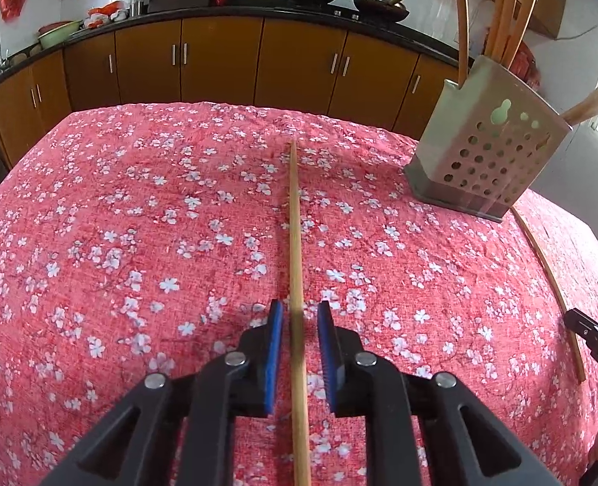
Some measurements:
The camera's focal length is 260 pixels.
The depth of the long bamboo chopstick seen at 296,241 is 16.0 cm.
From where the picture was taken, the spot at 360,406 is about 6.6 cm away.
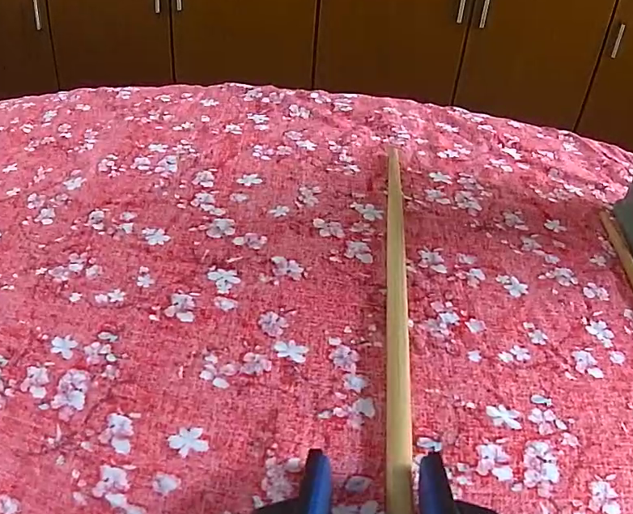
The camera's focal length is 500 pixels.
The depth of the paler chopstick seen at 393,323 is 16.2 cm.
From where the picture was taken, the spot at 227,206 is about 21.5 cm away.
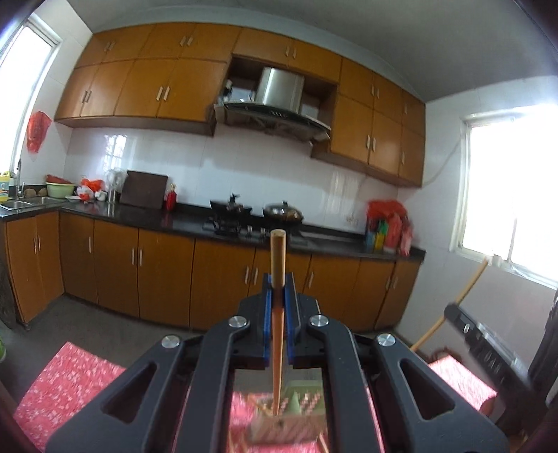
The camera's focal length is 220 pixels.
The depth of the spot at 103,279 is 112.8 cm.
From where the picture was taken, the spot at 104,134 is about 144.2 cm away.
